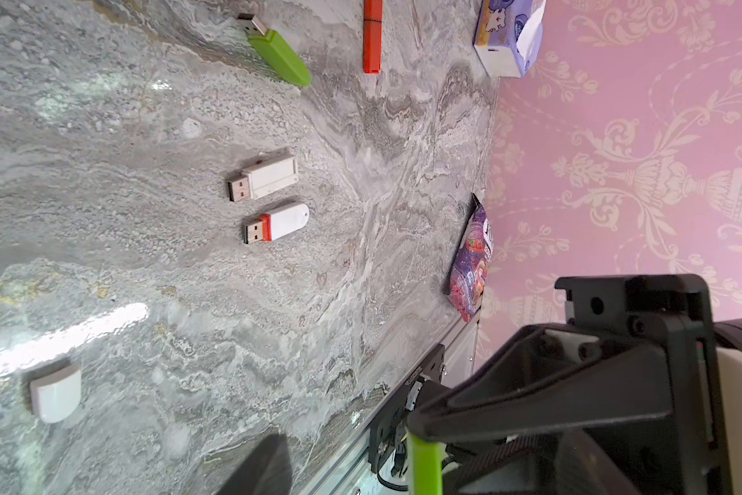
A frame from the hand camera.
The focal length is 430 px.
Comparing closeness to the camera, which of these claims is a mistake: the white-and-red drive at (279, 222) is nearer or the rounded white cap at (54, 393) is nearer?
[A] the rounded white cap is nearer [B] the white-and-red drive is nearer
[B] the white-and-red drive is nearer

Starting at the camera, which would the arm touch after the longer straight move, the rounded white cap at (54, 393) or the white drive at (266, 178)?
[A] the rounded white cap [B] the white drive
[B] the white drive

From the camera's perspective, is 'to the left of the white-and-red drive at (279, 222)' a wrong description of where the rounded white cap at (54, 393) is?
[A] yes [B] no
[B] no

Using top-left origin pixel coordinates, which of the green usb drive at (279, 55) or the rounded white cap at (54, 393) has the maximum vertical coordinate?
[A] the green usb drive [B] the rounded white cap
[B] the rounded white cap

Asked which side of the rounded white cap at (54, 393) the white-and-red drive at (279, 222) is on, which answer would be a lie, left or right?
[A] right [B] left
[B] left

